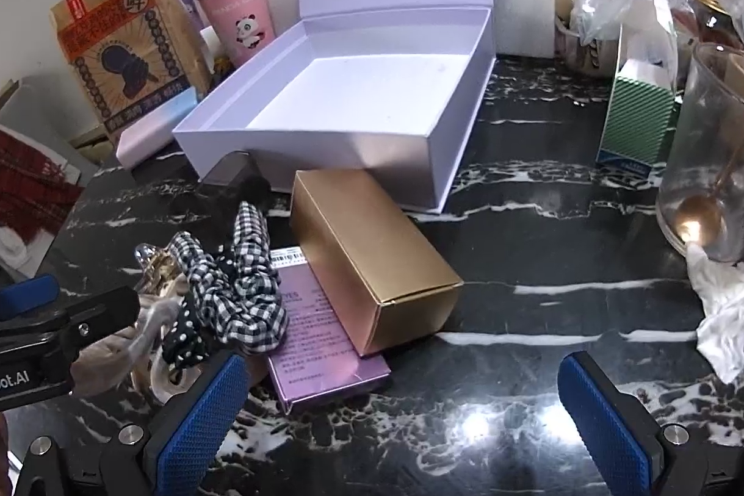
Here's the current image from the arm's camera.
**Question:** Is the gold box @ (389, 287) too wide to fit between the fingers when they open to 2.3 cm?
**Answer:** Yep.

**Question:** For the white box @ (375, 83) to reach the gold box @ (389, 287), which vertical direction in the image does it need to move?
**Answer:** Down.

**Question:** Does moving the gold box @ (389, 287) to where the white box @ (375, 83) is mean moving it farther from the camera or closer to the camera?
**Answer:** Farther.

